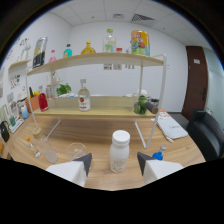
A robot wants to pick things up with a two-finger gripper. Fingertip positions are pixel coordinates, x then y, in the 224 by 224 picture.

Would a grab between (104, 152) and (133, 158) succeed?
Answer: No

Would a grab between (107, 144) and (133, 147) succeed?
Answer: Yes

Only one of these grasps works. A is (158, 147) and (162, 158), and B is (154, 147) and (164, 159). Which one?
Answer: A

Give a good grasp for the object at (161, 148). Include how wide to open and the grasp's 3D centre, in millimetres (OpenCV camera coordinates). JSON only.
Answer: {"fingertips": [[159, 160], [160, 146]], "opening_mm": 62, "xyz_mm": [149, 126, 221]}

